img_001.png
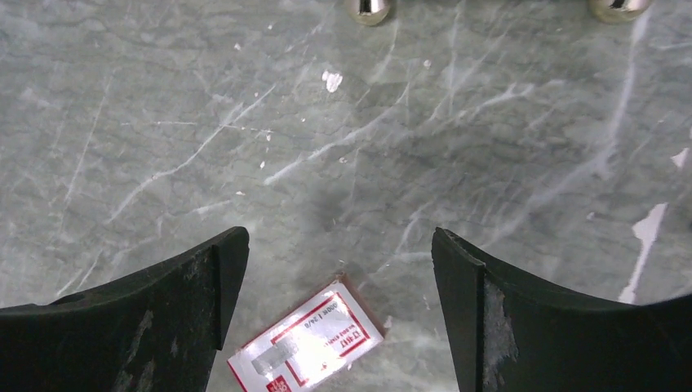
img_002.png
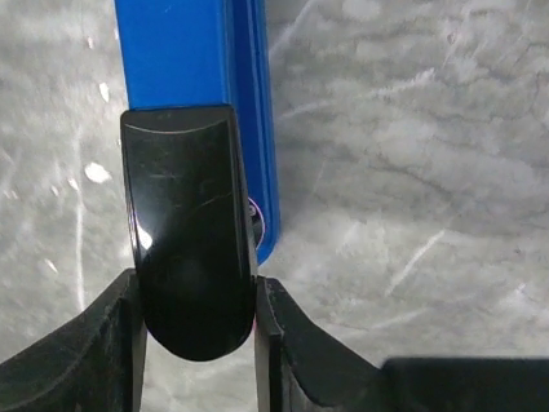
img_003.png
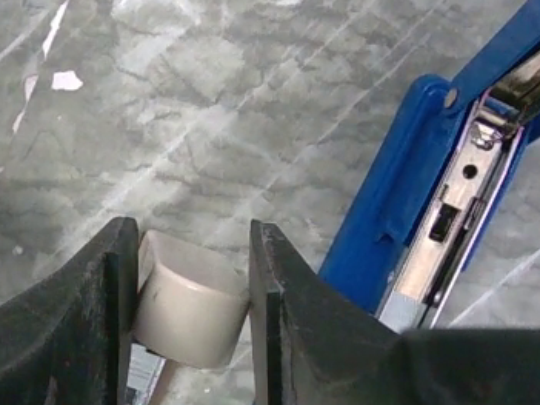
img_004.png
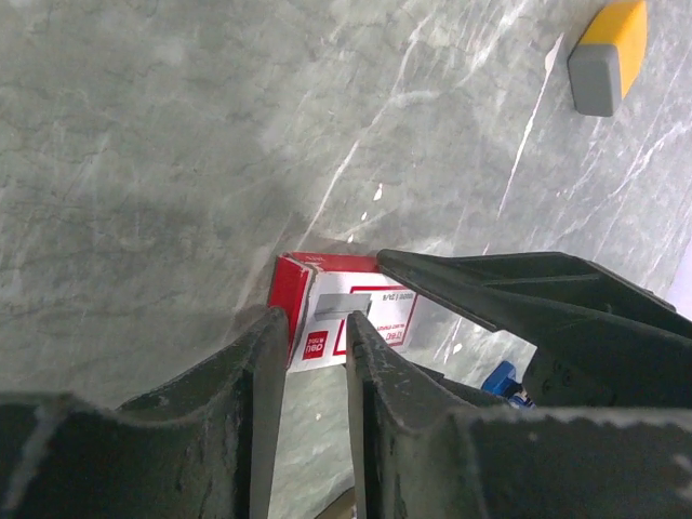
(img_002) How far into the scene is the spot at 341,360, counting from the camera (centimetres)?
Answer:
approximately 8.8 cm
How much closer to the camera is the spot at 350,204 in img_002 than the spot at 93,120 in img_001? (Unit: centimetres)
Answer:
4.2 cm
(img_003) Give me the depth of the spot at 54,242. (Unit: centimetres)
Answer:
approximately 20.1 cm
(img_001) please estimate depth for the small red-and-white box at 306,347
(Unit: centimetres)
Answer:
approximately 17.4 cm
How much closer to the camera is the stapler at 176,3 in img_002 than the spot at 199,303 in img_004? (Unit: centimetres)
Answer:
2.9 cm
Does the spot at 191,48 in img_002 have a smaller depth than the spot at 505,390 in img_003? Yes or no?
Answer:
no
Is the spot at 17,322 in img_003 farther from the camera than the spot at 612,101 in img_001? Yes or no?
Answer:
no
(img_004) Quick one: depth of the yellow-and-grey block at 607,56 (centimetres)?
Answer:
approximately 24.1 cm
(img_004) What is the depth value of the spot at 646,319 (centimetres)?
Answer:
approximately 15.0 cm
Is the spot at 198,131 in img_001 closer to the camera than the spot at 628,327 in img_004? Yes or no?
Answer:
no
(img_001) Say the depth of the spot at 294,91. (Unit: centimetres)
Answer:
approximately 20.5 cm
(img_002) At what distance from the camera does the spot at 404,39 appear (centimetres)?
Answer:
approximately 15.7 cm
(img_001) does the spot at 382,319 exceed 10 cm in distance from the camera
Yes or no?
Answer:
yes
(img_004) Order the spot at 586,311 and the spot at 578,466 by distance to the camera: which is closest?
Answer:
the spot at 578,466
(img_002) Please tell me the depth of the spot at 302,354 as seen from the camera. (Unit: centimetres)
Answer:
approximately 9.0 cm
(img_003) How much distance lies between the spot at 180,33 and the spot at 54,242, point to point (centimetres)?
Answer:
approximately 7.4 cm
